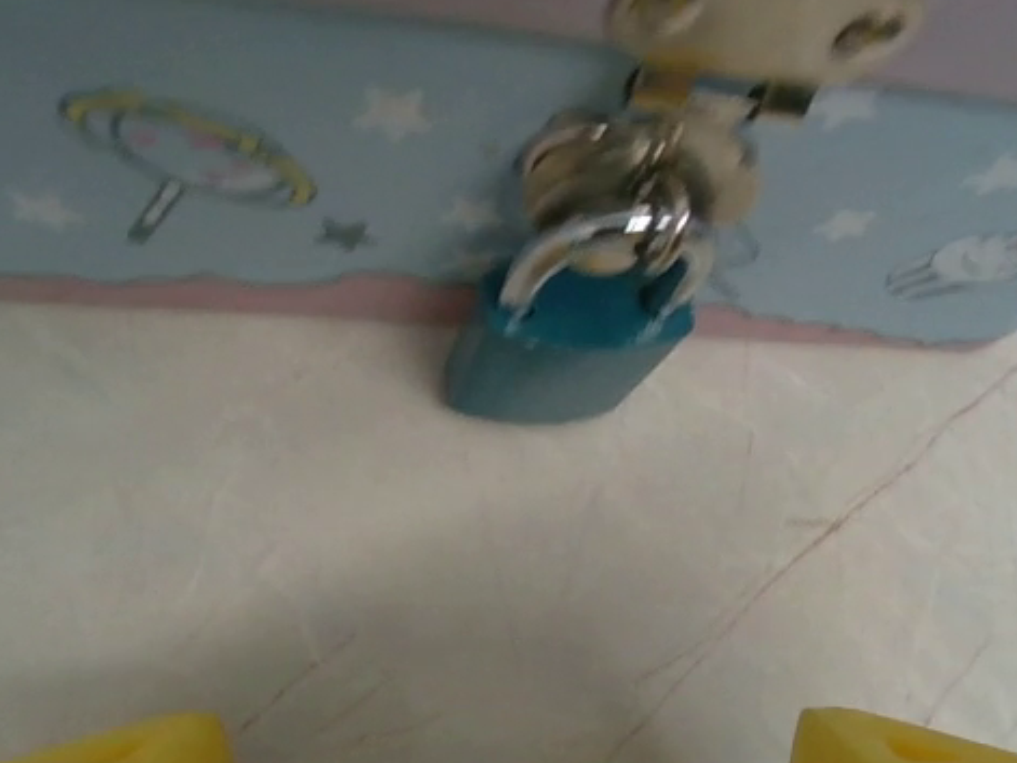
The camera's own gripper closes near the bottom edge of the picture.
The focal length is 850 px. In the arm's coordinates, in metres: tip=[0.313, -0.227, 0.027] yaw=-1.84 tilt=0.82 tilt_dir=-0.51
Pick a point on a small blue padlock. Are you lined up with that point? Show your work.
Small blue padlock: at (568, 357)
Going straight down, the gripper lands at: (486, 754)
Error right in the picture ≈ 0.003 m
Error up in the picture ≈ 0.041 m
Picture right, in the arm's axes = (cos(yaw), sin(yaw)) = (cos(-1.84), sin(-1.84)) = (-0.266, -0.964)
Picture up, in the arm's axes = (-sin(yaw), cos(yaw)) = (0.964, -0.266)
Move = error right * picture right + error up * picture up = 0.003 * (-0.266, -0.964) + 0.041 * (0.964, -0.266) = (0.039, -0.014) m
Goal = tip + move = (0.313, -0.227) + (0.039, -0.014) = (0.352, -0.241) m
Distance to move = sqrt(0.039^2 + (-0.014)^2) = 0.041 m
Lined up (within 0.02 m)? 0.041 >= 0.02, so no
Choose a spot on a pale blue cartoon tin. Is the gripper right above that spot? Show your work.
Pale blue cartoon tin: at (104, 154)
Going straight down, the gripper lands at: (486, 754)
Error right in the picture ≈ -0.044 m
Error up in the picture ≈ 0.051 m
Picture right, in the arm's axes = (cos(yaw), sin(yaw)) = (cos(-1.84), sin(-1.84)) = (-0.266, -0.964)
Picture up, in the arm's axes = (-sin(yaw), cos(yaw)) = (0.964, -0.266)
Move = error right * picture right + error up * picture up = -0.044 * (-0.266, -0.964) + 0.051 * (0.964, -0.266) = (0.061, 0.029) m
Goal = tip + move = (0.313, -0.227) + (0.061, 0.029) = (0.374, -0.198) m
Distance to move = sqrt(0.061^2 + 0.029^2) = 0.068 m
Lined up (within 0.02 m)? 0.068 >= 0.02, so no
